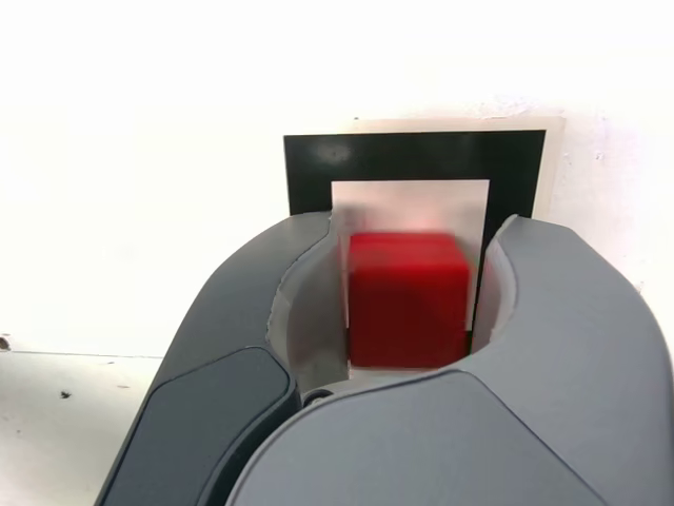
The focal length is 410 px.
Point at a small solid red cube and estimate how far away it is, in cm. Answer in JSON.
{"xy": [408, 278], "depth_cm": 13.6}
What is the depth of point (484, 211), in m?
0.164
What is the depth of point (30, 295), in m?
0.203
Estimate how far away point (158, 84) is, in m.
0.156
